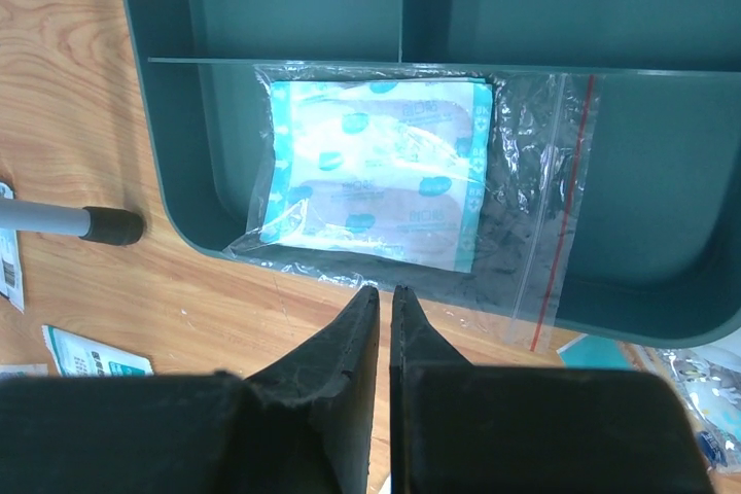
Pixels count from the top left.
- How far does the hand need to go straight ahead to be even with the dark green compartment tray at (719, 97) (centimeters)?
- 3 cm
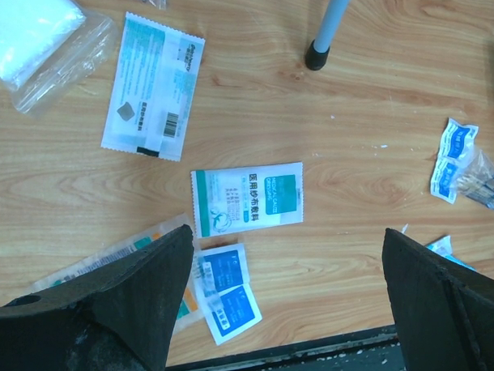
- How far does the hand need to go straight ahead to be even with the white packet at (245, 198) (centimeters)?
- 12 cm
